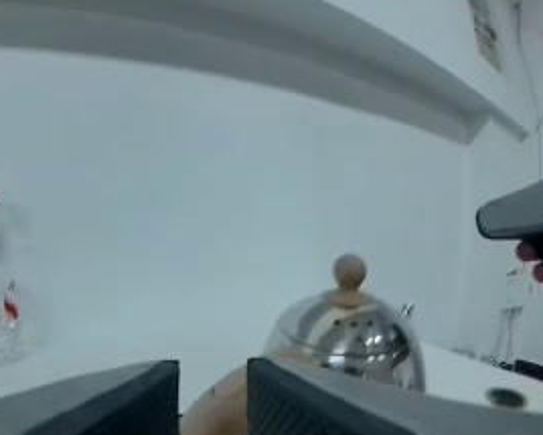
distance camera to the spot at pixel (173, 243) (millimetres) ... 570
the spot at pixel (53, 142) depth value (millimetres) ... 433
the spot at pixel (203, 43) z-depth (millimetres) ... 578
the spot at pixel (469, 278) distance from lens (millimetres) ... 1315
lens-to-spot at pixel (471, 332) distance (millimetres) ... 1299
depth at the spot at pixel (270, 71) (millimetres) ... 674
